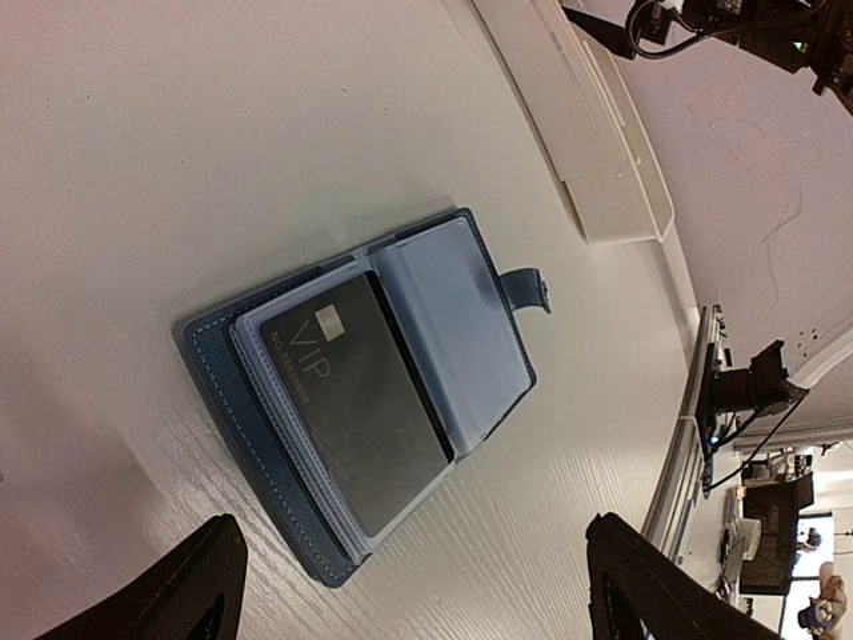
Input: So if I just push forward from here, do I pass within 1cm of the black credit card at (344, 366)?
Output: no
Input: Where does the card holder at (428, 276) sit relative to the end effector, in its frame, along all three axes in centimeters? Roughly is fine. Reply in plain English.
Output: Move the gripper 1cm to the right, 2cm up and 12cm forward.
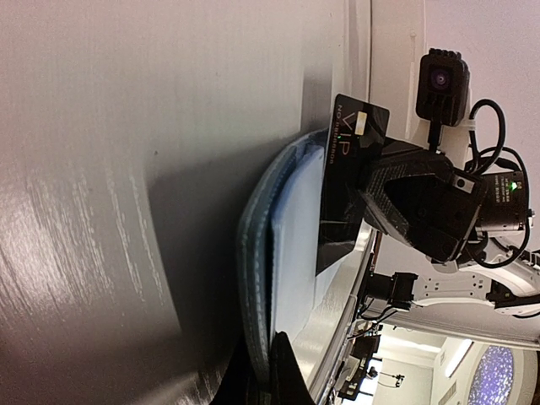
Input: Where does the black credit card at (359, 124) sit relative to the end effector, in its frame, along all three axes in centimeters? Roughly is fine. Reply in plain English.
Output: Move the gripper 5cm to the right, 6cm up and 7cm forward.
